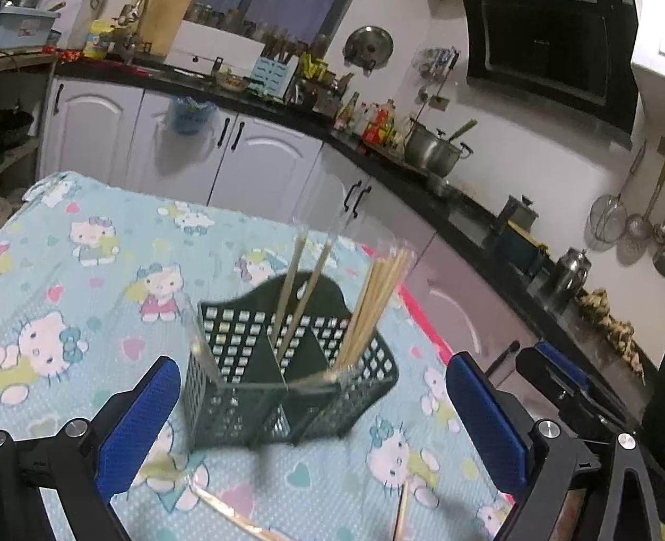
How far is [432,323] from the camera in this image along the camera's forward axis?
2.533 feet

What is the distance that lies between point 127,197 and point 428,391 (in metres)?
0.635

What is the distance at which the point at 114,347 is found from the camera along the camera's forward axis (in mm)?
284

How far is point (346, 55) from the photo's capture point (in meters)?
1.660

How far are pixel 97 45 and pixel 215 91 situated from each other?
0.804 metres

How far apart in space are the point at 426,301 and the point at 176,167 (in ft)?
3.651

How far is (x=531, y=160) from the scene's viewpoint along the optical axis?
3.617ft

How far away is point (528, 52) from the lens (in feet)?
3.033

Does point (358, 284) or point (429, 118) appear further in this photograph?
point (429, 118)

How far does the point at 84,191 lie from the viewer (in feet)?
1.511

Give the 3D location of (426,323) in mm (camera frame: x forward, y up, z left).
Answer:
(646, -108, -193)

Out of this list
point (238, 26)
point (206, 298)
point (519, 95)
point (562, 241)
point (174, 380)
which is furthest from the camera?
point (238, 26)

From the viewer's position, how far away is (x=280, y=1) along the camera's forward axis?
1423 mm

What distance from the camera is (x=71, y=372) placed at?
231 mm

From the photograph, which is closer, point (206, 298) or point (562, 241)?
point (206, 298)

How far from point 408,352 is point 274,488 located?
33.6cm

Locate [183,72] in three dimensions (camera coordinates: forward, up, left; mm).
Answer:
(1369, 1054, 764)
